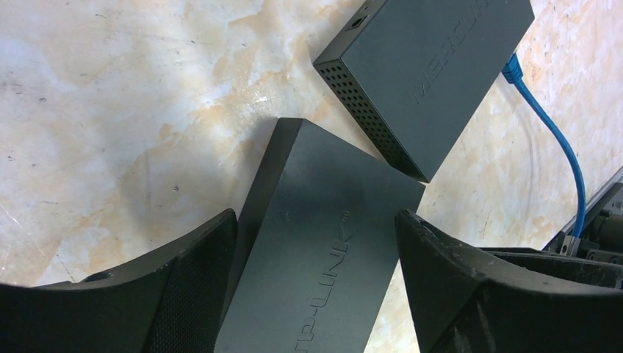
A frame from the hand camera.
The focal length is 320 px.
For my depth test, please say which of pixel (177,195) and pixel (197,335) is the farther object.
pixel (177,195)
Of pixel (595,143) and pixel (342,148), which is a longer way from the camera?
pixel (595,143)
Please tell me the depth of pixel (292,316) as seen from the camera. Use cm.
15.9
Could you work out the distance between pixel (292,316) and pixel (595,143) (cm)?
46.7
